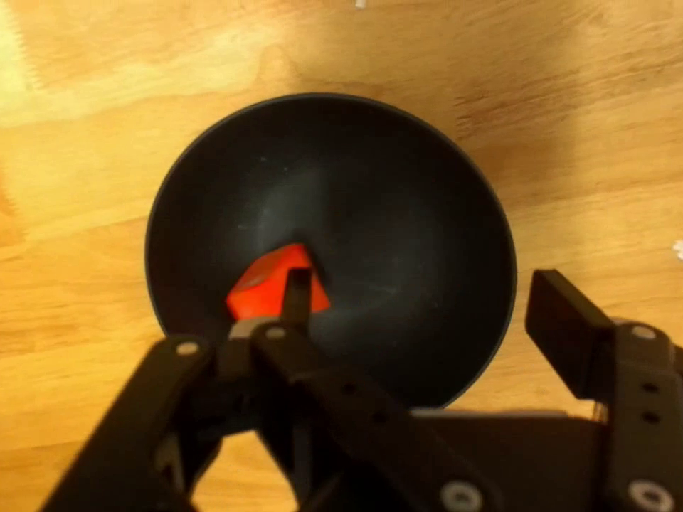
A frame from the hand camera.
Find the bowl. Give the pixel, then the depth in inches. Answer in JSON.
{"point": [400, 192], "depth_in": 11}
